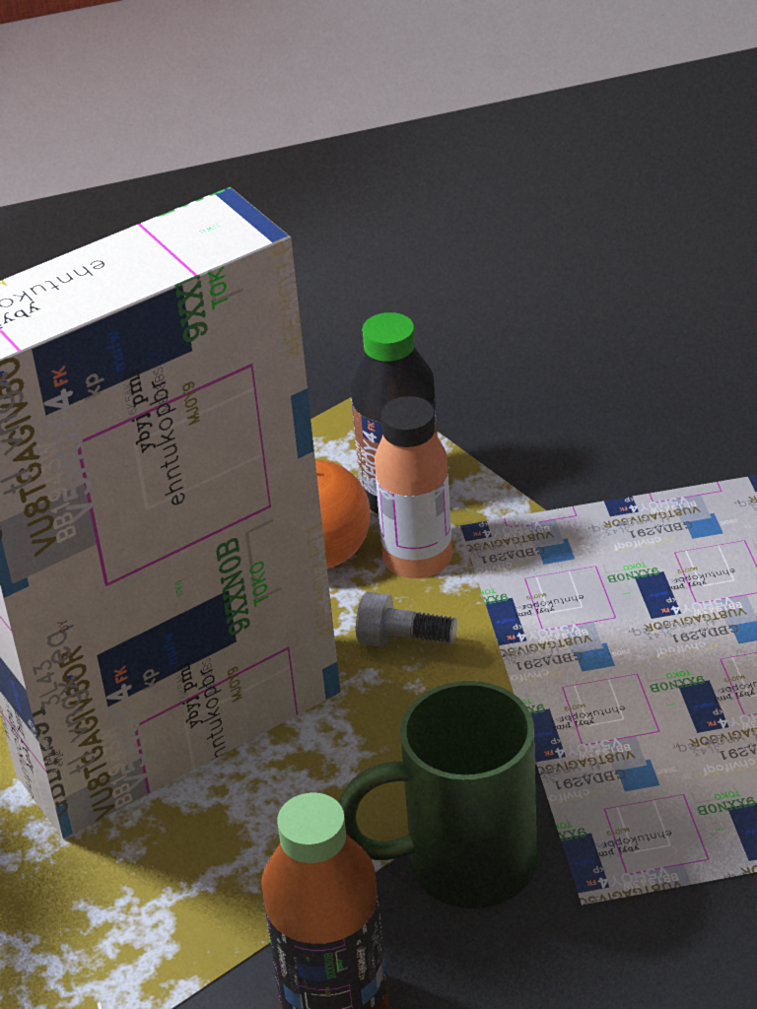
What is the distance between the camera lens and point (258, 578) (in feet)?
3.68

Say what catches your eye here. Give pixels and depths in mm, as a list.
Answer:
- box (156, 508): 1054 mm
- bottle (323, 911): 971 mm

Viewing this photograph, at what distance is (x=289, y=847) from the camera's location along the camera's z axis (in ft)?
3.15

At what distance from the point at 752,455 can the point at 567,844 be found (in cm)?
33.5

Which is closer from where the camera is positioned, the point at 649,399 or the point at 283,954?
the point at 283,954

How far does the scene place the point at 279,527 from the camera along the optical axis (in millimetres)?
1111

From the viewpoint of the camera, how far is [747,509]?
4.285 ft

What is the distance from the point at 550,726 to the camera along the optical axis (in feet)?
3.88

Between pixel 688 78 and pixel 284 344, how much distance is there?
29.73 inches

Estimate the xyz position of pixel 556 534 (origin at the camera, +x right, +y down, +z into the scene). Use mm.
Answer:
(107, 18, 1300)

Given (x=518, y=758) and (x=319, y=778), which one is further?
(x=319, y=778)

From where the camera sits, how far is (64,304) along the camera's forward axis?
3.211 ft

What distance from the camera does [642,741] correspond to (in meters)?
1.17

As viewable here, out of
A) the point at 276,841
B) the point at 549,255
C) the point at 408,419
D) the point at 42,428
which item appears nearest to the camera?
the point at 42,428

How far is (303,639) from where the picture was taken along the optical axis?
116.9cm

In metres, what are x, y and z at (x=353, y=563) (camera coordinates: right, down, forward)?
(-0.015, 0.035, 1.293)

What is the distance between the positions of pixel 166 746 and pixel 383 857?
5.54 inches

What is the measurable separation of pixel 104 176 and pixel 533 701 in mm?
1871
